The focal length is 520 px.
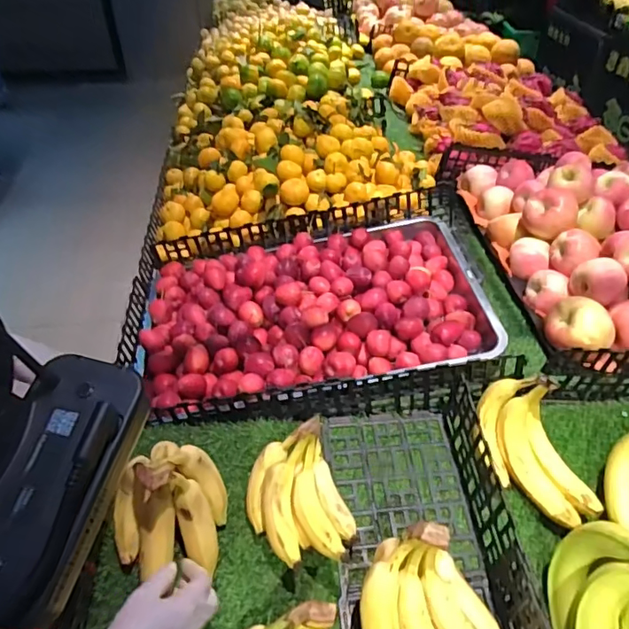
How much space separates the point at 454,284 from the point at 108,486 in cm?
82.3

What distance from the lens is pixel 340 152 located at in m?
1.16

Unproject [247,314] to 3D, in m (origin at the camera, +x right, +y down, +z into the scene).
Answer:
(-0.117, -0.001, 0.915)

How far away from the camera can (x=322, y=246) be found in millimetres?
1031

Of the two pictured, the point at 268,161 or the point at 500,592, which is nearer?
the point at 500,592

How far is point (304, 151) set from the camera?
1.13m

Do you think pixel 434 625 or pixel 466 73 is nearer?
pixel 434 625

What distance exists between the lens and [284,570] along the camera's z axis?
2.123 feet

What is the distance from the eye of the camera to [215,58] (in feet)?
6.03

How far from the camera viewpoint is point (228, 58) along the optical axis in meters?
1.80

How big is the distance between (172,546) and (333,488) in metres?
0.21

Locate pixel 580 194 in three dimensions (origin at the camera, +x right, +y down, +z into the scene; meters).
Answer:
(0.515, -0.232, 1.010)

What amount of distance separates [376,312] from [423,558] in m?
0.40

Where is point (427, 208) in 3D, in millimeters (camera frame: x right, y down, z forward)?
(234, -219, 1082)

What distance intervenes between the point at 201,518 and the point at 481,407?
1.358 feet

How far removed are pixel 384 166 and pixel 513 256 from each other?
1.147ft

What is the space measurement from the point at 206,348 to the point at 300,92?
93.0 cm

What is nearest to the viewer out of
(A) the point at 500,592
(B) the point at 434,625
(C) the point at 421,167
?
(B) the point at 434,625

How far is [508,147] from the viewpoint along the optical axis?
1285mm

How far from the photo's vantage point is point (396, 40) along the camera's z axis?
2057 mm

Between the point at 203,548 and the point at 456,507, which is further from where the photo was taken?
the point at 456,507

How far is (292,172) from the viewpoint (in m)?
1.08

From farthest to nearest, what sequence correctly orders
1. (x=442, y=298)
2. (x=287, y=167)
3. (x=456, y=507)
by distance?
(x=287, y=167)
(x=442, y=298)
(x=456, y=507)
